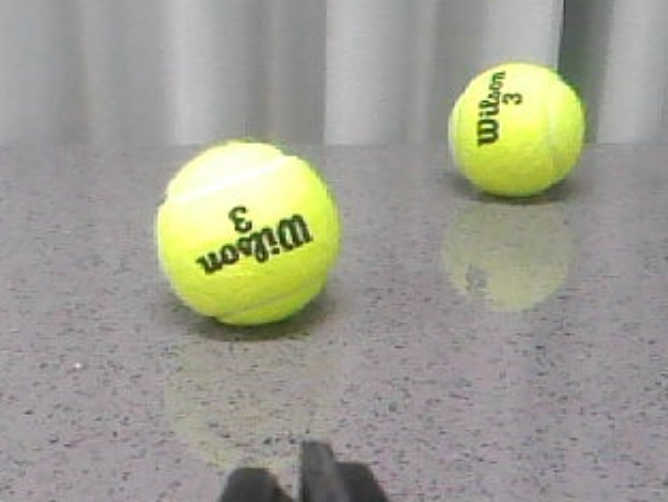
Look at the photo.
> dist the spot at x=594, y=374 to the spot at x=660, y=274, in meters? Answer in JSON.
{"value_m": 0.107}
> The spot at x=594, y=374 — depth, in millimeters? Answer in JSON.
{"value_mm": 354}
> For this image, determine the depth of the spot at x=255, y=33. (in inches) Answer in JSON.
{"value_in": 25.8}
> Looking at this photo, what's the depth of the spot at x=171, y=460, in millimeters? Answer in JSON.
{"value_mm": 300}
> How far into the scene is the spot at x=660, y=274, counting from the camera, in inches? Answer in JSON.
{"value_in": 17.5}
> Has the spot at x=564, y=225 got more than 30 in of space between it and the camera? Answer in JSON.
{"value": false}
